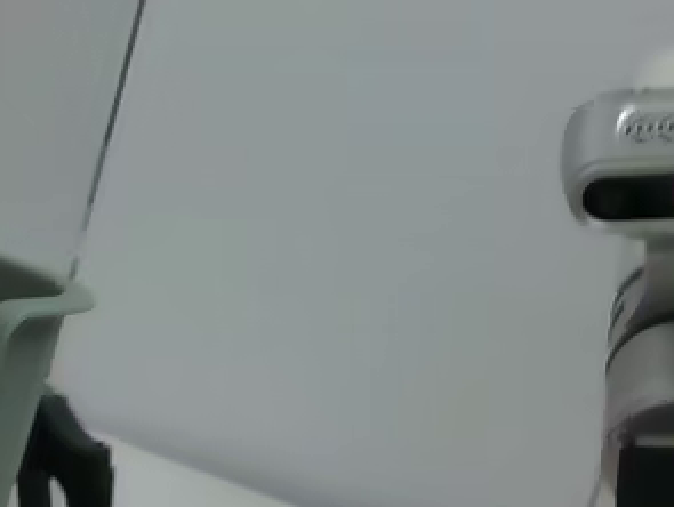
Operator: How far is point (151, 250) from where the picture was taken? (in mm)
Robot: 1004 mm.
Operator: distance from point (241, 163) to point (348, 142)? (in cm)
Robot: 7.8 cm.
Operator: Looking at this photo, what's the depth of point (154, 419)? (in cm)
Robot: 100.8 cm.
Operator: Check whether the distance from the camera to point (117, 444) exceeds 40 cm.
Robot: Yes.
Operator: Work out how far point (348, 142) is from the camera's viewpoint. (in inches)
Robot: 38.2 in.
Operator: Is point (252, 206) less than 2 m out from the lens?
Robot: Yes.
